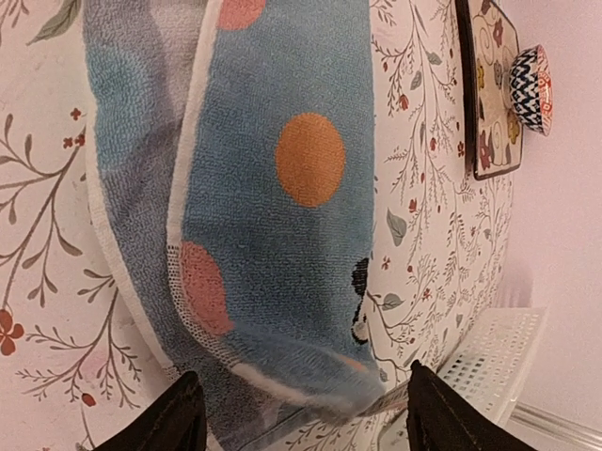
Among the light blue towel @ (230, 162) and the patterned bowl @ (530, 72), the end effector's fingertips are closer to the light blue towel.
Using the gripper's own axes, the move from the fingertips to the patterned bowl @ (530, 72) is 251 mm right, 125 mm up and 248 mm forward.
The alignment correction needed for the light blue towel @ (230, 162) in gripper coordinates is 30 mm left and 56 mm up.
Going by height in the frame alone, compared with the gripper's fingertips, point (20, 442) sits lower.
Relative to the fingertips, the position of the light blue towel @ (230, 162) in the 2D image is higher.
